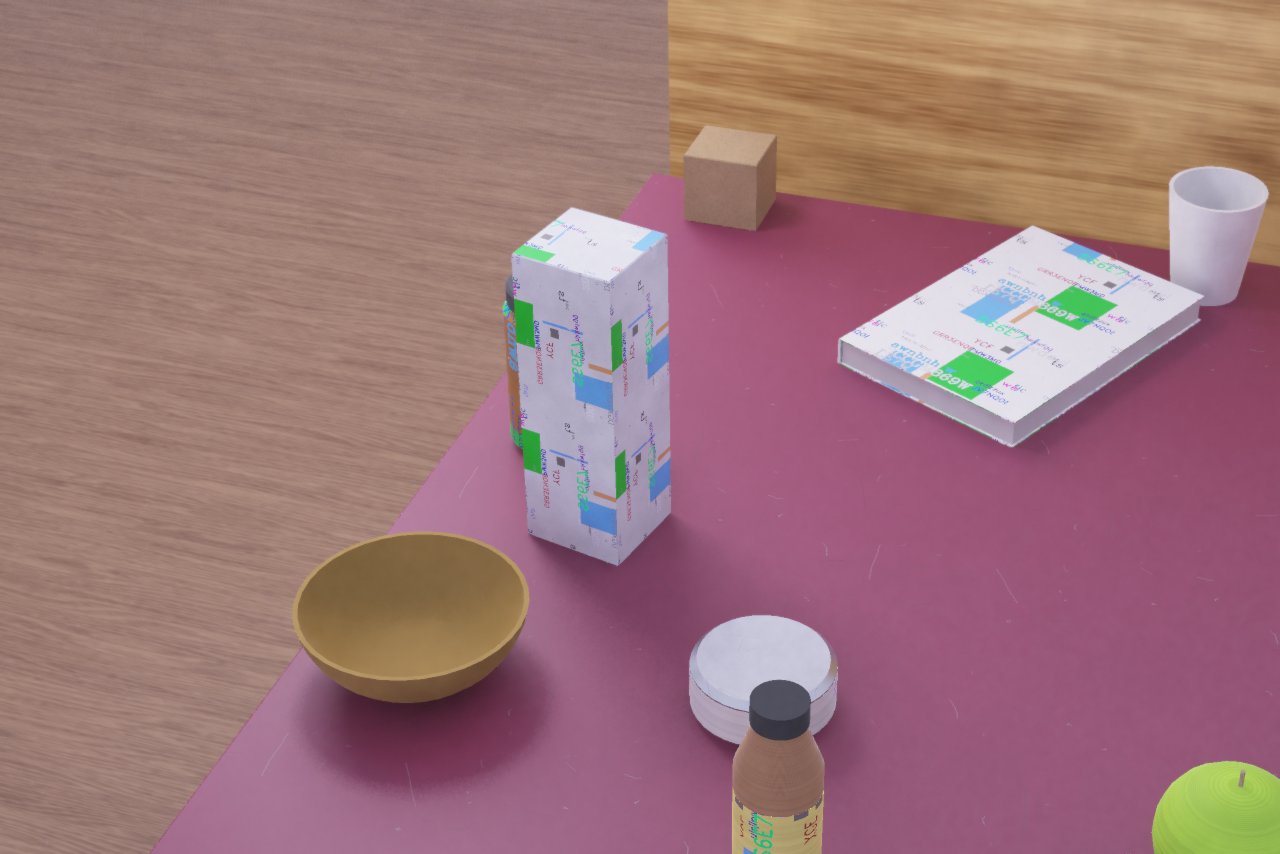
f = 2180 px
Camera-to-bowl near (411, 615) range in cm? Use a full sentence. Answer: In camera coordinates, the bowl near (411, 615) has a depth of 133 centimetres.
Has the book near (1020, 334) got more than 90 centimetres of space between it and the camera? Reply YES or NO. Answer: YES
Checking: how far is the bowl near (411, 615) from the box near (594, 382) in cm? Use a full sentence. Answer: The Euclidean distance from the bowl near (411, 615) to the box near (594, 382) measures 18 centimetres.
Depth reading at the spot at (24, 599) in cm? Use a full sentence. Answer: Along the camera's viewing axis, the spot at (24, 599) is 248 centimetres out.
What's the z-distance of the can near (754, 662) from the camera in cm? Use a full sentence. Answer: The estimated depth of the can near (754, 662) from the camera is 125 centimetres.
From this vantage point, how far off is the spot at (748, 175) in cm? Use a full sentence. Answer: The spot at (748, 175) lies at roughly 171 centimetres from the camera.
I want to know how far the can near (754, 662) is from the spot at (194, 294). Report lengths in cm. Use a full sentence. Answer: From the can near (754, 662) to the spot at (194, 294) it is 195 centimetres.
